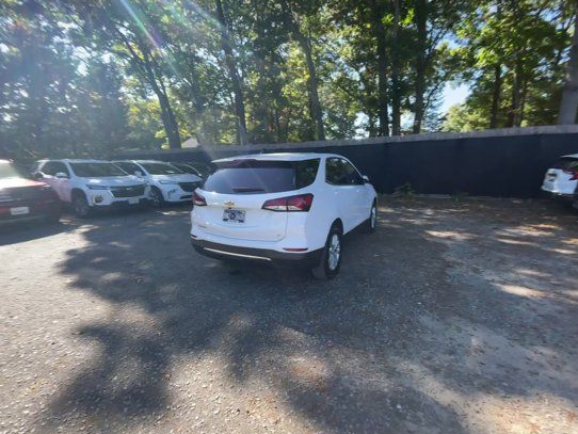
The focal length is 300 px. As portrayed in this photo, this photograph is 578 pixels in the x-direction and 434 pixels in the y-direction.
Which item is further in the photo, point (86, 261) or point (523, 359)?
point (86, 261)

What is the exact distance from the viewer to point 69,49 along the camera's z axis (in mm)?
16660

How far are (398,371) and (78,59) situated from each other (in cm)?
2172

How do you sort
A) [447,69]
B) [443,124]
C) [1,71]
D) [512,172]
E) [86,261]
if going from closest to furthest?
[86,261], [512,172], [1,71], [447,69], [443,124]

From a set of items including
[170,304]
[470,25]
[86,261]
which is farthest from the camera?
[470,25]

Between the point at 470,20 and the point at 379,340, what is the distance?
2027 cm

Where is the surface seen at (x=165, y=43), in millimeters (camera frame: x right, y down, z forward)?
(-7200, -10115, 17575)

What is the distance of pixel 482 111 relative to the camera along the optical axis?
23200 mm

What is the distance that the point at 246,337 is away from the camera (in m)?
3.10

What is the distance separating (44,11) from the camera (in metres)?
15.5

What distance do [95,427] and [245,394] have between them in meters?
1.06

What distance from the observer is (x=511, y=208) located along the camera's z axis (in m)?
8.89

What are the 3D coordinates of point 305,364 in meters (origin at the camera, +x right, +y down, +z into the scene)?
(0.14, 1.31, 2.71)

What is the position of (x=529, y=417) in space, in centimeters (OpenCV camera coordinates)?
(167, 139, 216)

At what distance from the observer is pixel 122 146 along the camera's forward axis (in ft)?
62.8

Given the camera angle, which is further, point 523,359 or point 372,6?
point 372,6

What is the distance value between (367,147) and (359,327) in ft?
33.4

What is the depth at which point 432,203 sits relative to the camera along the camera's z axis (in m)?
10.3

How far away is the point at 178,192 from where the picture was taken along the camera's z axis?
10305 mm

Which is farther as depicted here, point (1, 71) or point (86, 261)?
point (1, 71)

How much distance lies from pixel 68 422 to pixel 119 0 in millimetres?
19709

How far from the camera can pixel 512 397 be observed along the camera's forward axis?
2323 millimetres

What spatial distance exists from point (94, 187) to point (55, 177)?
5.80 ft
